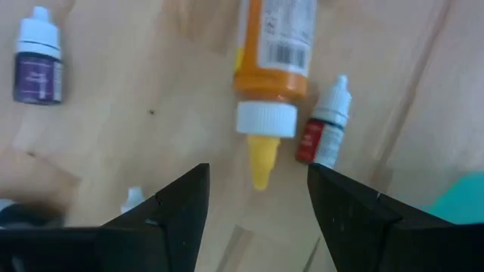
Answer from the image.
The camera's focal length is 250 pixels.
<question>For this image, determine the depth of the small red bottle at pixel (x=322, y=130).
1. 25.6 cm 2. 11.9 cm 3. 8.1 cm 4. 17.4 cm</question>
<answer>2</answer>
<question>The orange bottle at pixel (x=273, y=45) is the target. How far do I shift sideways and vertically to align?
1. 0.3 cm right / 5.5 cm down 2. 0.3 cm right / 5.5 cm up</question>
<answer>2</answer>
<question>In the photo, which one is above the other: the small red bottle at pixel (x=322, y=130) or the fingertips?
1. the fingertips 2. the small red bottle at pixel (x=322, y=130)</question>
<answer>2</answer>
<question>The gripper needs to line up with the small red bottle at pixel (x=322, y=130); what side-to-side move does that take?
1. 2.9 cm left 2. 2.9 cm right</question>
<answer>2</answer>
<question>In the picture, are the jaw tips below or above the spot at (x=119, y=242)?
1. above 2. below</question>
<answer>1</answer>
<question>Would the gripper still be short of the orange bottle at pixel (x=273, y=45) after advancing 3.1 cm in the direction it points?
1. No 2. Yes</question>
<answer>1</answer>
